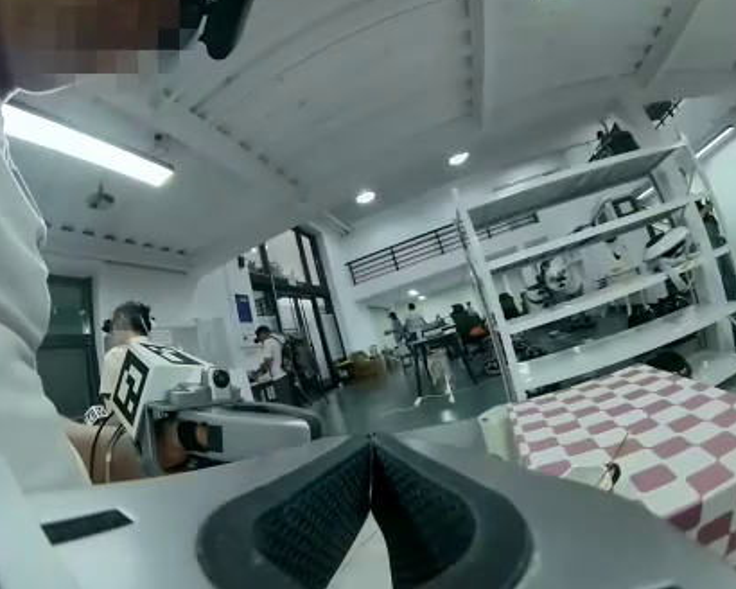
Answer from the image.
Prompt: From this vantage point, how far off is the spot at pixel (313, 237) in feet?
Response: It's 18.5 feet away.

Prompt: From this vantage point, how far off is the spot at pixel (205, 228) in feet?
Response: It's 9.5 feet away.

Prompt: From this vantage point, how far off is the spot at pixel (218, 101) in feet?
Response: It's 4.8 feet away.

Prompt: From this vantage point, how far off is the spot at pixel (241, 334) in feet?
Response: It's 12.8 feet away.

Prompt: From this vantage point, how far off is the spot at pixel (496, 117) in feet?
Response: It's 7.2 feet away.

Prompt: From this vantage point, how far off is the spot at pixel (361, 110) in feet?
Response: It's 6.4 feet away.

